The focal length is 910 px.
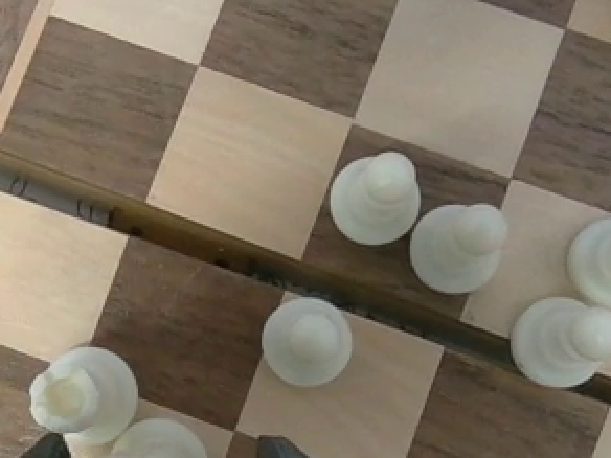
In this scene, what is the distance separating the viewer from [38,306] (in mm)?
164

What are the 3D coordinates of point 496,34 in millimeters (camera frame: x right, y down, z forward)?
(34, -35, 180)

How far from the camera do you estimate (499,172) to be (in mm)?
175

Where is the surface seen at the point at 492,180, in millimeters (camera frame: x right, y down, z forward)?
(33, -8, 174)

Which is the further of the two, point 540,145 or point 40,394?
point 540,145

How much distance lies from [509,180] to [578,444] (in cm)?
4.9

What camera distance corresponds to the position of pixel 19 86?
171 mm

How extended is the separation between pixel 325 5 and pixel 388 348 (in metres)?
0.065

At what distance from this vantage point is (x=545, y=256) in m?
0.172

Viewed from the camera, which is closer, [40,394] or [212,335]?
[40,394]

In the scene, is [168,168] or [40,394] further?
[168,168]

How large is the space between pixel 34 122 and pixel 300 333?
6.5 centimetres

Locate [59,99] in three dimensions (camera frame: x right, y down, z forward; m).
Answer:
(-0.047, -0.025, 0.172)

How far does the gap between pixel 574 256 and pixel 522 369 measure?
0.072ft

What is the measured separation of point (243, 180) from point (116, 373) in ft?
0.141

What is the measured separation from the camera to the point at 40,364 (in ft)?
0.533

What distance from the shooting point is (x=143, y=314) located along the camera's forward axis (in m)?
0.165

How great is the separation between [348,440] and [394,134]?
0.057 metres

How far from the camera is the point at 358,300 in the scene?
172 mm

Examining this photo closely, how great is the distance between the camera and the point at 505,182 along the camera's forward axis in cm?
17.4

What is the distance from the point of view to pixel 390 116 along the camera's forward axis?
17.5 centimetres
